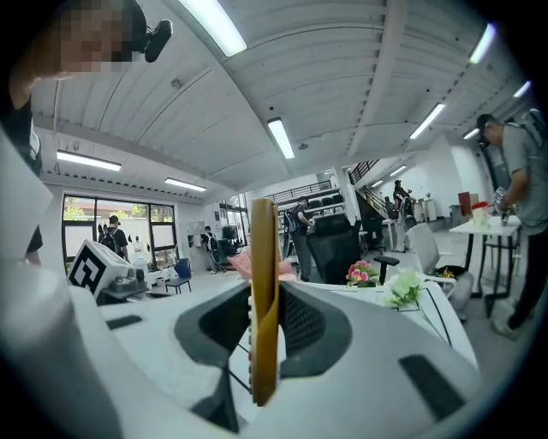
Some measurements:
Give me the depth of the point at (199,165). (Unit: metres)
2.68 m.

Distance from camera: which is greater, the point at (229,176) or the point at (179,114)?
The point at (229,176).

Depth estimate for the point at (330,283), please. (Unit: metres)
1.01 m.

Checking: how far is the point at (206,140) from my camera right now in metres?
1.98 m.

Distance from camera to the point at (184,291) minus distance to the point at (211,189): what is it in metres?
-1.56 m.

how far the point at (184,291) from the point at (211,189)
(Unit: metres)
3.07 m.

